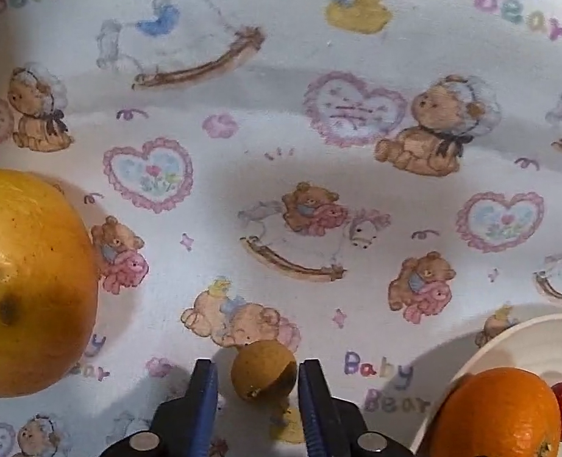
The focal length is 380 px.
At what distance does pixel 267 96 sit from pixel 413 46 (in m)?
0.043

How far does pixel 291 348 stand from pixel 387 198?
0.233ft

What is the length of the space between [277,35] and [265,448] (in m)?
0.133

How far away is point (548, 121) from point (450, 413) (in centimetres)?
9.5

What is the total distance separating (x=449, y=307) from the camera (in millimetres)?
152

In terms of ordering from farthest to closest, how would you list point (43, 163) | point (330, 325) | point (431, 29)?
point (330, 325), point (43, 163), point (431, 29)

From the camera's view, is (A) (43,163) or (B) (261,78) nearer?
(B) (261,78)

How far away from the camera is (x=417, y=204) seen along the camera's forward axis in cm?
12.4

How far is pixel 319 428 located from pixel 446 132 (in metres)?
0.090

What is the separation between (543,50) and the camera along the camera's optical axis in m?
0.074

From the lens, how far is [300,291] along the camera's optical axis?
0.152 metres

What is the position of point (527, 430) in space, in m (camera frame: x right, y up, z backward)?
(0.073, -0.055, -0.079)

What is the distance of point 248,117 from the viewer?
0.355 feet

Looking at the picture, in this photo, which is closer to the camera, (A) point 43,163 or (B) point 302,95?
(B) point 302,95

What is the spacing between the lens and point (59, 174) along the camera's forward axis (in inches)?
4.98

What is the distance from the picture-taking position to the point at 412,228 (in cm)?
13.3

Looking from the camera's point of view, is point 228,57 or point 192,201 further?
point 192,201

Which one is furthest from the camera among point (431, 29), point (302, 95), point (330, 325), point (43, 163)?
point (330, 325)

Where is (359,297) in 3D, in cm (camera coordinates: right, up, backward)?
(3.3, -2.8, -15.3)

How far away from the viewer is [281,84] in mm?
98

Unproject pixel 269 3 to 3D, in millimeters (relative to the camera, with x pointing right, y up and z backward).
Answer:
(-2, 55, -80)

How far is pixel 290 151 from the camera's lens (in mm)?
116

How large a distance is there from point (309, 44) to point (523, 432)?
12.1 centimetres
